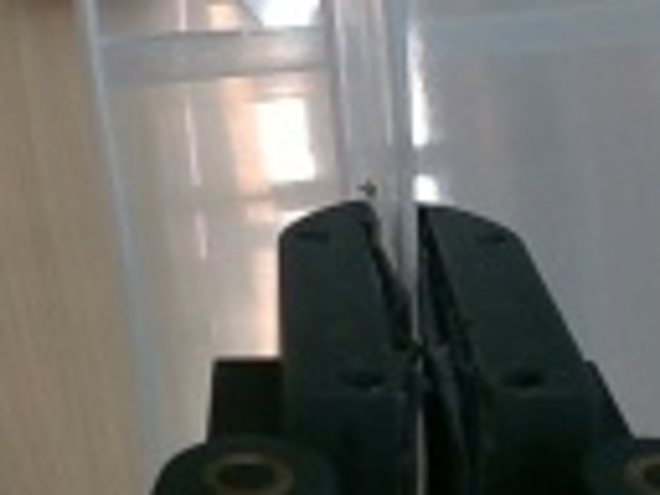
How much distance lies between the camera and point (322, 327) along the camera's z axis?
9.1 cm

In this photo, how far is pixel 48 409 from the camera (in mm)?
270

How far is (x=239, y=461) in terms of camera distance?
0.243ft

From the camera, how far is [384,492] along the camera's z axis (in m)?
0.08

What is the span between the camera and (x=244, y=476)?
0.241ft

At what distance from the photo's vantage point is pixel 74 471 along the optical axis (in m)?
0.27

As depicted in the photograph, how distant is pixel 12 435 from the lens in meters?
0.27

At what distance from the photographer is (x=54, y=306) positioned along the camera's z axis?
0.893 feet
